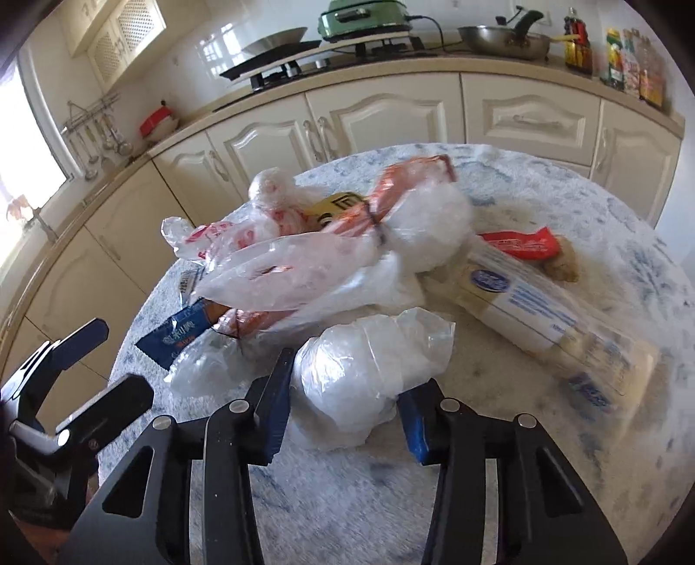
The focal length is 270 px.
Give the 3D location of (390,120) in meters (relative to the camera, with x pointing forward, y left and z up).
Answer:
(0.581, -0.126, 0.418)

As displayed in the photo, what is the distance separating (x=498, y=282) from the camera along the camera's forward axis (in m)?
0.11

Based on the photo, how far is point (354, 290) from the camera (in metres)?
0.09

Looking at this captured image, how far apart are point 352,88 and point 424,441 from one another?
27.93 inches

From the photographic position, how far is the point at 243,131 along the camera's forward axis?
2.305ft

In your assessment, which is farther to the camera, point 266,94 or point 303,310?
point 266,94

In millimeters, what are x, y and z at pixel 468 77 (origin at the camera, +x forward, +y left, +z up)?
(422, -292, 474)

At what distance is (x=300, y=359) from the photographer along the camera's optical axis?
0.310 ft

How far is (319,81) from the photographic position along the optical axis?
0.54m

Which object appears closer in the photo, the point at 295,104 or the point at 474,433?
the point at 474,433

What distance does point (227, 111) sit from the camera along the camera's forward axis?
64.8cm

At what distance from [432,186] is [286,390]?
0.09 m

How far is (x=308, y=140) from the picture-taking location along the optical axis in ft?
2.27

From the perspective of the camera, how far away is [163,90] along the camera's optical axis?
106.5 centimetres

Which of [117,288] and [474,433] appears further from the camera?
[117,288]

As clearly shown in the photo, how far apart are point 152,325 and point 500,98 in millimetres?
763
